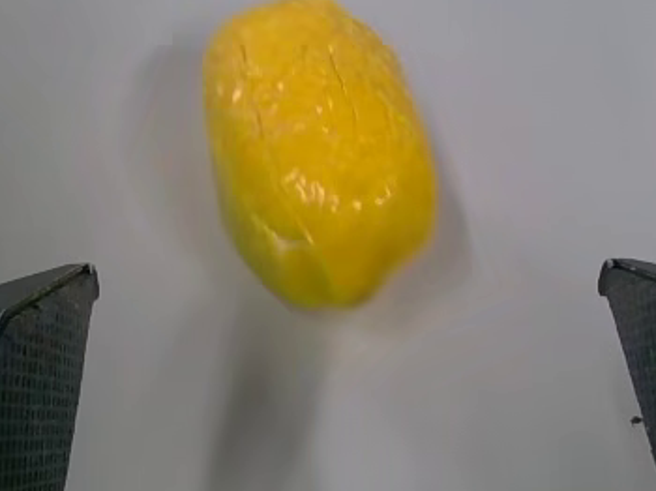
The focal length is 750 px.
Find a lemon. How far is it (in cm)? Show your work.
Position in the image: (319, 150)
Opposite edges: (213, 175), (424, 130)
Apparent span = sqrt((424 - 213)^2 + (175 - 130)^2) = 216 px
True span ≈ 4.5 cm
Depth = focal length * true span / apparent span = 750 * 4.5 / 216 = 15.6 cm
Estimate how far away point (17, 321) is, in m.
0.07
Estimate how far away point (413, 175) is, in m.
0.15
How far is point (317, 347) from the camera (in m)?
0.15
